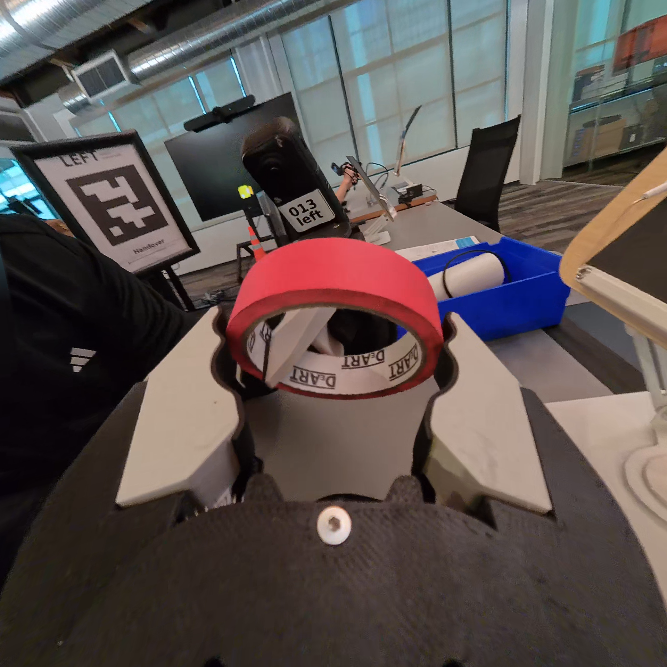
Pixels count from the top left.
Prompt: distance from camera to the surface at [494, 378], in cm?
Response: 8.8 centimetres

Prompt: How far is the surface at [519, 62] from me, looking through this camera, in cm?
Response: 383.2 centimetres

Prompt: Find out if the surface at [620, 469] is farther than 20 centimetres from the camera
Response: Yep

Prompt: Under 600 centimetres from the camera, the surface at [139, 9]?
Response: Yep

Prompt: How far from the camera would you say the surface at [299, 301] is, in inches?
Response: 3.8 inches

